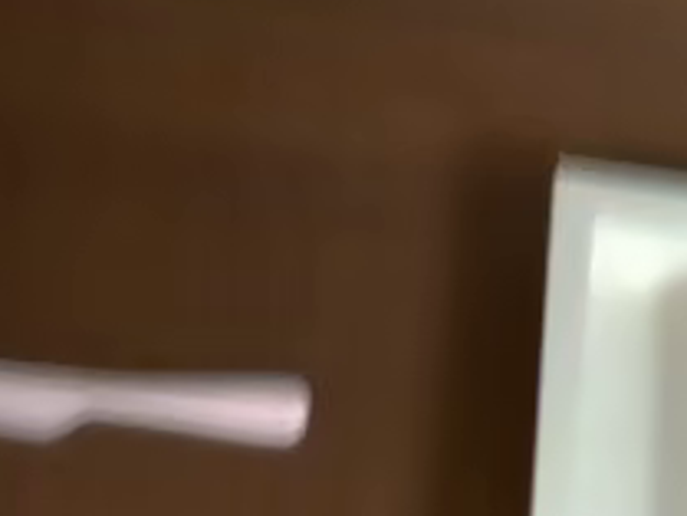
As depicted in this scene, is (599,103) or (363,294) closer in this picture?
(363,294)

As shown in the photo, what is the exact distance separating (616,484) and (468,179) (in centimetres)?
15.4

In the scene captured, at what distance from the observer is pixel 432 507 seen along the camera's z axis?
455 millimetres

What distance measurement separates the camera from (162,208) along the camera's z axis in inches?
19.47

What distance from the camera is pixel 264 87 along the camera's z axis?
0.515m

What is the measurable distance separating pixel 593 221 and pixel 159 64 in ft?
0.725

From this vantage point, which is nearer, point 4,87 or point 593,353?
point 593,353

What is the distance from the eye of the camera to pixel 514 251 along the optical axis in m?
0.492

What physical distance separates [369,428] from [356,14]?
0.672ft

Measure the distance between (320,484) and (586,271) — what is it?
14.4 cm

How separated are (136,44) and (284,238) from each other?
123 millimetres

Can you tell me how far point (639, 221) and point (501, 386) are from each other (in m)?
0.094

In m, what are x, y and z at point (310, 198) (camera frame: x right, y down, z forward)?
(-0.015, -0.028, 0.498)

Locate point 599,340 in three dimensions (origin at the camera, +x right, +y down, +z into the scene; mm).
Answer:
(115, 37, 476)

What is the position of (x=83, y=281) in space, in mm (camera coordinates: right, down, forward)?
(-115, 10, 483)

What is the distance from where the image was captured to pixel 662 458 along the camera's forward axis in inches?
18.10

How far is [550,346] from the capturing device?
1.409 ft

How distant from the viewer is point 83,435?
461 millimetres

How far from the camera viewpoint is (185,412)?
0.465 m

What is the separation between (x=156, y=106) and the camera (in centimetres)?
51.1
